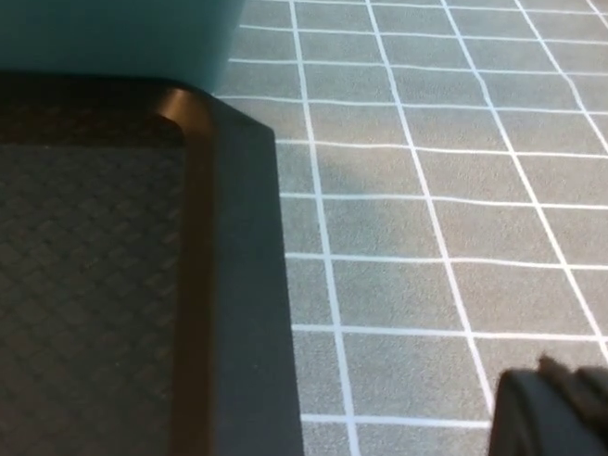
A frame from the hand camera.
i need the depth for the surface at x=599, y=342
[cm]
From where the picture was taken, the surface at x=599, y=342 is about 30.5 cm away.

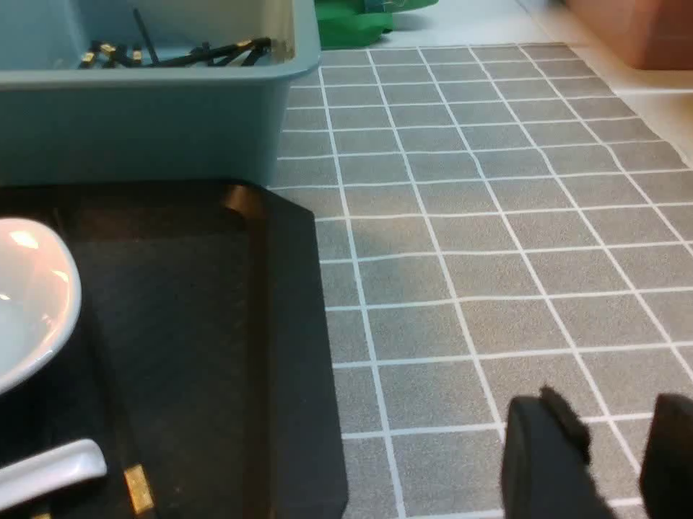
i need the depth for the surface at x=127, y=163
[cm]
From where the picture was taken, the surface at x=127, y=163 is about 38.5 cm away.

